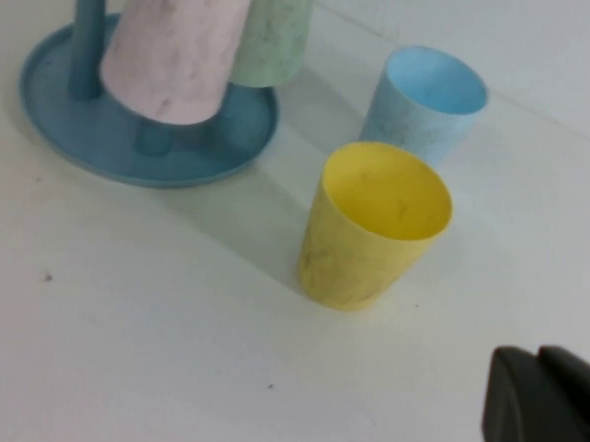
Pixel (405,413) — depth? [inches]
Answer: 13.3 in or so.
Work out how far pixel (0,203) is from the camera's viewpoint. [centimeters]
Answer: Looks like 36.3 cm.
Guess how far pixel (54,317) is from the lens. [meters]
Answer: It's roughly 0.323 m from the lens.
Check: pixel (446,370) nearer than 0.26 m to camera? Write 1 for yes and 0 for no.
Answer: 0
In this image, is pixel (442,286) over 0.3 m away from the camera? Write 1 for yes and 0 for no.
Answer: 1
